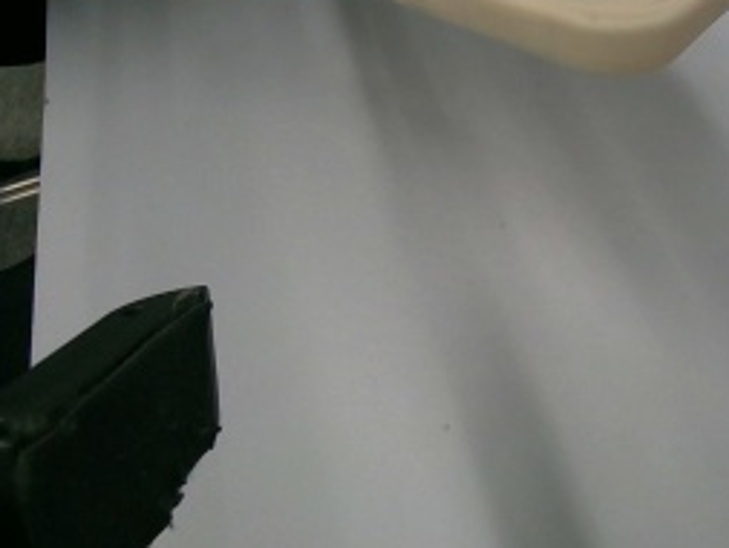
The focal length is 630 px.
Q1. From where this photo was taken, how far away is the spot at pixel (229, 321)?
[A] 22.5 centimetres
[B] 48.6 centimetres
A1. A

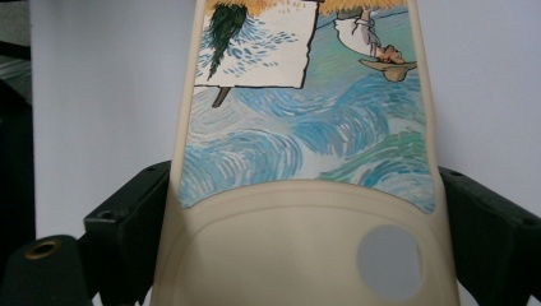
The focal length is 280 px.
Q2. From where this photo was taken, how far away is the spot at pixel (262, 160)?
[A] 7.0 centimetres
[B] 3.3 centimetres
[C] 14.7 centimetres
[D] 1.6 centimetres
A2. A

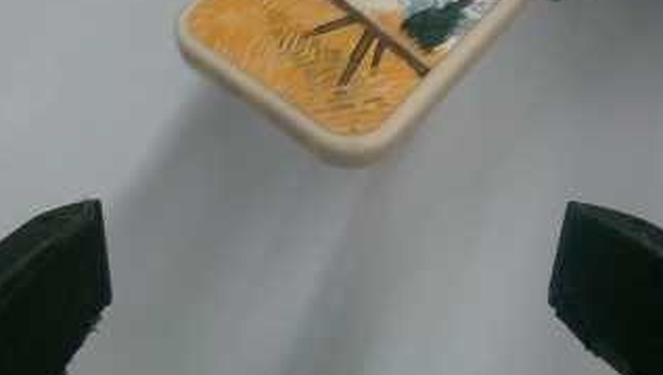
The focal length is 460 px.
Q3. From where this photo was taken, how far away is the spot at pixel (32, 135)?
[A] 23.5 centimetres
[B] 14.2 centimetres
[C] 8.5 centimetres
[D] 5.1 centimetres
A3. A

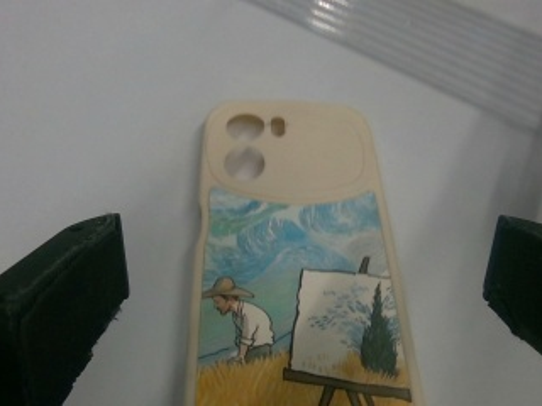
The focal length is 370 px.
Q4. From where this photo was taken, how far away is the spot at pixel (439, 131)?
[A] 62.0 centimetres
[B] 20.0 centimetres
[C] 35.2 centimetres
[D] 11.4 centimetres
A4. B

